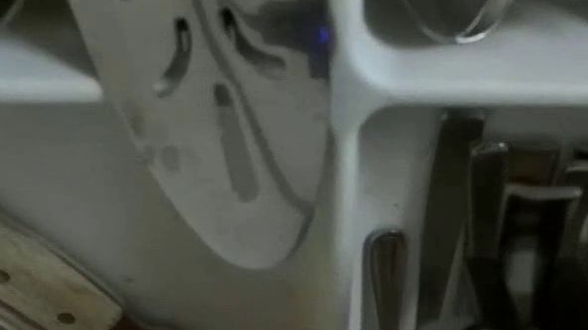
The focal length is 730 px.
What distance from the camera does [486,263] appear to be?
0.518ft

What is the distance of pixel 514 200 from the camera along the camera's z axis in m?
0.178

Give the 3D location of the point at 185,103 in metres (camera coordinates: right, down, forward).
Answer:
(-0.021, -0.012, 0.149)

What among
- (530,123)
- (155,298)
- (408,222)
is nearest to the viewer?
(530,123)

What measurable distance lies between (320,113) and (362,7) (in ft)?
0.074

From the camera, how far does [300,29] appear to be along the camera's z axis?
14.2 cm

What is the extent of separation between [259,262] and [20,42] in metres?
0.065

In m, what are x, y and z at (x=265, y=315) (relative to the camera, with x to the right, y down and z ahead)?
(-0.010, 0.053, 0.253)

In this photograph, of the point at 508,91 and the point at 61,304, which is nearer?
the point at 508,91

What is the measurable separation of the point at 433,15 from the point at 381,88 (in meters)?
0.019

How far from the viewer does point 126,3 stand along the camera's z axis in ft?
0.477

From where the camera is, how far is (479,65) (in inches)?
6.16

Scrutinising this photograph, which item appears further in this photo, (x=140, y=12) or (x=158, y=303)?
(x=158, y=303)

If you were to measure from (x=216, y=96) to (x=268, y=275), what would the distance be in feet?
0.347

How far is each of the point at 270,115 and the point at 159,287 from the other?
11.8 cm

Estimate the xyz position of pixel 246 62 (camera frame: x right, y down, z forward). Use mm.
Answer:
(-9, -19, 145)

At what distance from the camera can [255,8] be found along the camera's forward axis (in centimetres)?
14.2

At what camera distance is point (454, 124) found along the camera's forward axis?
193 millimetres

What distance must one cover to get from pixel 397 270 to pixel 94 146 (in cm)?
9.7

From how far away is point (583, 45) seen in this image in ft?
0.525

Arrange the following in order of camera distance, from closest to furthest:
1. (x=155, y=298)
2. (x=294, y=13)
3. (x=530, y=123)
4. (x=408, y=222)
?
(x=294, y=13) → (x=530, y=123) → (x=408, y=222) → (x=155, y=298)

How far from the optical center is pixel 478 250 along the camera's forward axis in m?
0.184
